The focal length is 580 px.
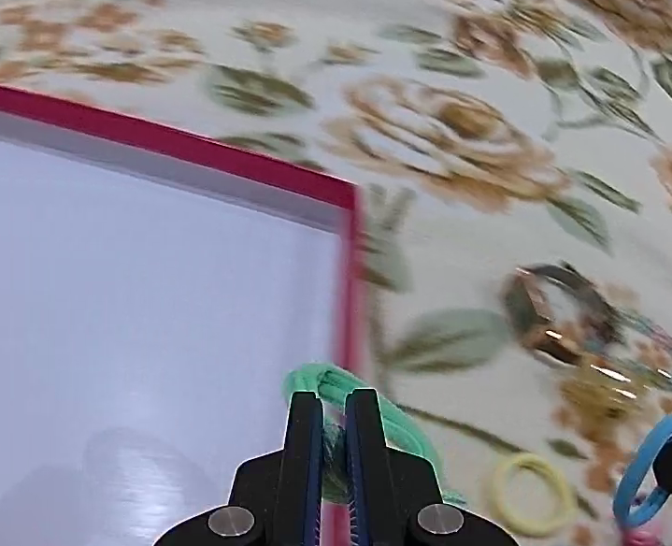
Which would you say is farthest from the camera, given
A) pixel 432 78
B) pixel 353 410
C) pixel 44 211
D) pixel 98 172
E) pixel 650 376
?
pixel 432 78

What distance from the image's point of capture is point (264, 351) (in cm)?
22.7

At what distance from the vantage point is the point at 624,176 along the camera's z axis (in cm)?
40.4

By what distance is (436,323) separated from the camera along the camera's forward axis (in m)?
0.264

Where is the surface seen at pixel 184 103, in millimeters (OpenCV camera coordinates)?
(-84, -94, 302)

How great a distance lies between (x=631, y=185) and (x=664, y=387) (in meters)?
0.184

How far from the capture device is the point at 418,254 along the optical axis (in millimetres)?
286

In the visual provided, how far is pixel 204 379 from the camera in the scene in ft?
0.689

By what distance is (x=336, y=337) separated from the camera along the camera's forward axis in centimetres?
22.8

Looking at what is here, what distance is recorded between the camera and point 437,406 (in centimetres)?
23.5

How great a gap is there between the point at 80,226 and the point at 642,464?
23.3 cm

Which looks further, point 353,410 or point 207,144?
point 207,144

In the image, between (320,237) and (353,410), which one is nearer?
(353,410)

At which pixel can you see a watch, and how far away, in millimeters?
[559,319], 288 millimeters

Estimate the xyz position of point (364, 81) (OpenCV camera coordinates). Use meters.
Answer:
(0.019, -0.122, 0.355)

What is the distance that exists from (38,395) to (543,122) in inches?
14.84

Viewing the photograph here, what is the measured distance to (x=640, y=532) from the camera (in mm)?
214

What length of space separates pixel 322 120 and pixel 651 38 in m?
0.489

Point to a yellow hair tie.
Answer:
(533, 494)
